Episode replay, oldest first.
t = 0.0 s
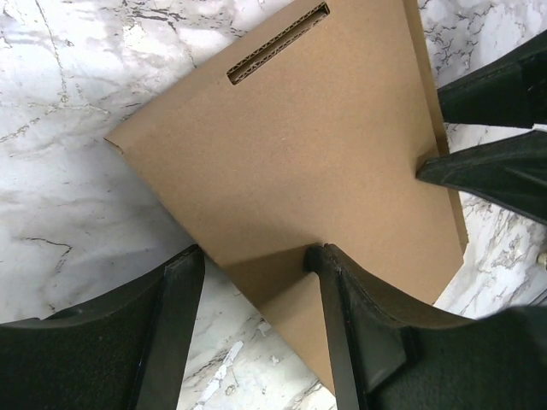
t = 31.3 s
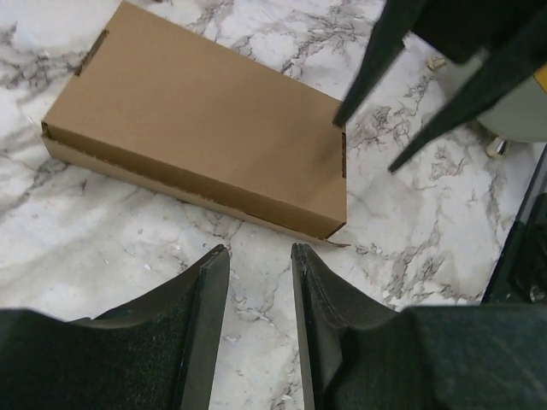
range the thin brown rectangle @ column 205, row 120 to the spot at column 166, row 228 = 78 mm.
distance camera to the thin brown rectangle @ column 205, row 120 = 231 mm.
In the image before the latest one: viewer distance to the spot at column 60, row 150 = 113 mm.
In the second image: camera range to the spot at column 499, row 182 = 438 mm.
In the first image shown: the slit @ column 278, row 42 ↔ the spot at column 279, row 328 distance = 117 mm.
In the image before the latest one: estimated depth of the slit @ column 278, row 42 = 116 mm.
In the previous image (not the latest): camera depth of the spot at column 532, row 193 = 169 mm.
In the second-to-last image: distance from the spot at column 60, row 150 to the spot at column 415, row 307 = 120 mm.
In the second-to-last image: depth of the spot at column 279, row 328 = 150 mm.
